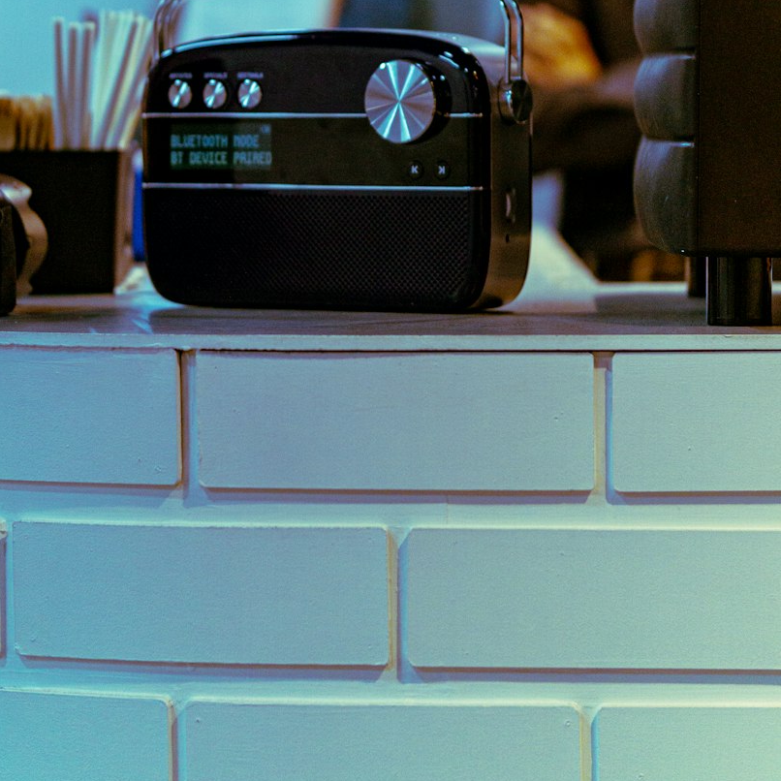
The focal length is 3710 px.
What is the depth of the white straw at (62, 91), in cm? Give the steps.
Edges: (58, 18), (62, 148)
Actual span: about 8.9 cm
Span in pixels = sqrt((62 - 58)^2 + (148 - 18)^2) = 130 px
Depth = focal length * actual span / span in pixels = 3710 * 8.9 / 130 = 254.0 cm
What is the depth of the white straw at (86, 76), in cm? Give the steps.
Edges: (90, 20), (85, 148)
Actual span: about 8.8 cm
Span in pixels = sqrt((90 - 85)^2 + (148 - 20)^2) = 128 px
Depth = focal length * actual span / span in pixels = 3710 * 8.8 / 128 = 255.1 cm
